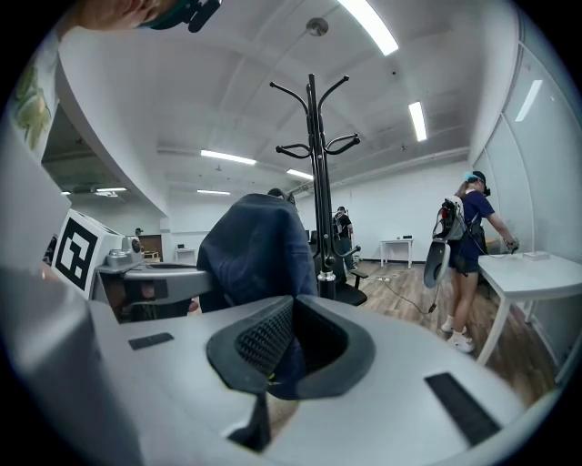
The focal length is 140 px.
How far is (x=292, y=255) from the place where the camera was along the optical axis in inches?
4.44

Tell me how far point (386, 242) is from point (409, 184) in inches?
71.30

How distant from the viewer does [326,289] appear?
390mm

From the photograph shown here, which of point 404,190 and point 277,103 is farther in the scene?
point 404,190

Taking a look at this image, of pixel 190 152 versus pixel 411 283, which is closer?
pixel 411 283

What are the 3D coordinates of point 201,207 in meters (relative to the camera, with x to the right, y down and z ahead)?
(-4.042, -0.943, 5.292)

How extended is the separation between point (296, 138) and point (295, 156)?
11.897 feet

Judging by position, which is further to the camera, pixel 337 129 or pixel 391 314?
pixel 337 129

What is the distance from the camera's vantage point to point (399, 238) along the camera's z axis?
333.5 cm

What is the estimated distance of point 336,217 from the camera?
3437 millimetres

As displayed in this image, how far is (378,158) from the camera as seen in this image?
133.29 inches

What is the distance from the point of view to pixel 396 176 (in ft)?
10.967

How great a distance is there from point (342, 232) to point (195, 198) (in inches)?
236.28

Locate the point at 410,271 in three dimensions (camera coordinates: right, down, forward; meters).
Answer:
(2.818, 1.041, 2.626)

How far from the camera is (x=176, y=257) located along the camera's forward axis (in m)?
4.614

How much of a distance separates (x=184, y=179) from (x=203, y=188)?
867mm

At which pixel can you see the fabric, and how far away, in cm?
(260, 251), 11.7 cm

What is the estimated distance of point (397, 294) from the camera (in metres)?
1.842
